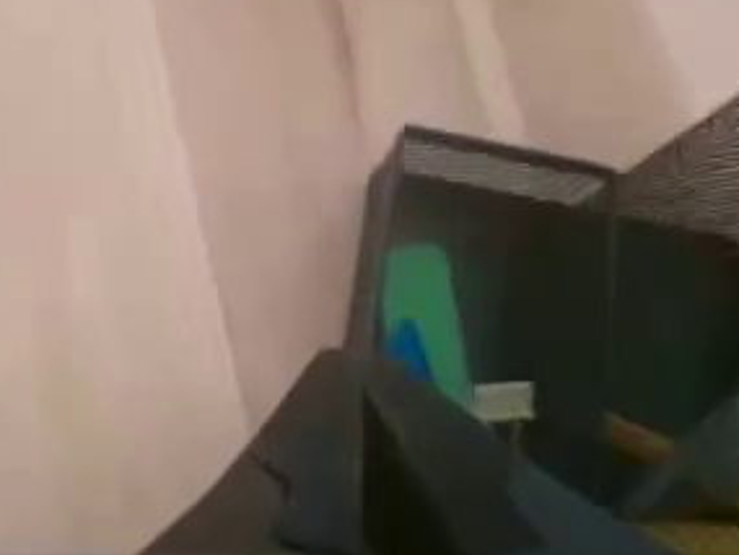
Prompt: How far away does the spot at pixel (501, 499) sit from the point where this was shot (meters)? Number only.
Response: 0.071

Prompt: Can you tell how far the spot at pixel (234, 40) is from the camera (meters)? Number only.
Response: 0.225

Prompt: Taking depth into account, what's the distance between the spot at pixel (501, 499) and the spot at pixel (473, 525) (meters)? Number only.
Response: 0.005

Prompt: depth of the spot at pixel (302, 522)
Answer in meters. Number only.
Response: 0.065

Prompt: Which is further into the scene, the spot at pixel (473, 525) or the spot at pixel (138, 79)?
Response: spot at pixel (138, 79)

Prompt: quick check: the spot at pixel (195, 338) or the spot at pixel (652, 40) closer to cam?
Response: spot at pixel (195, 338)

